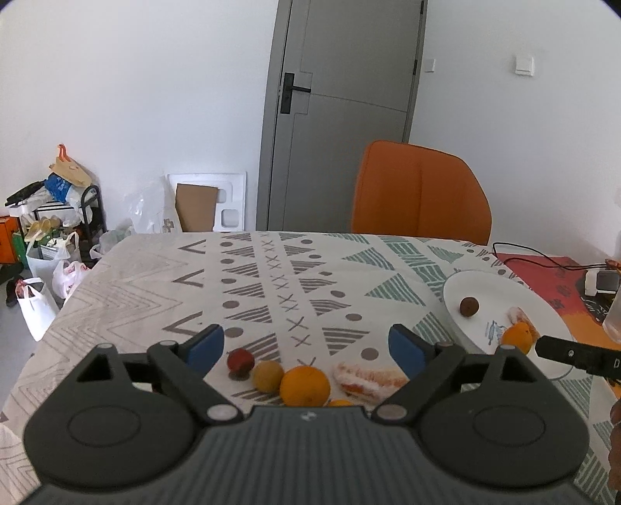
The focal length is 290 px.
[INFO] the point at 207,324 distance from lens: 10.7 inches.
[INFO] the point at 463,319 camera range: 12.3 inches.
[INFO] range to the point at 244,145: 58.5 inches.
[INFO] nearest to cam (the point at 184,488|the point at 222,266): The point at 184,488.
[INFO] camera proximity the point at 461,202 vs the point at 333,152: The point at 461,202.
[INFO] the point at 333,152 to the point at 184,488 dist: 66.9 inches.
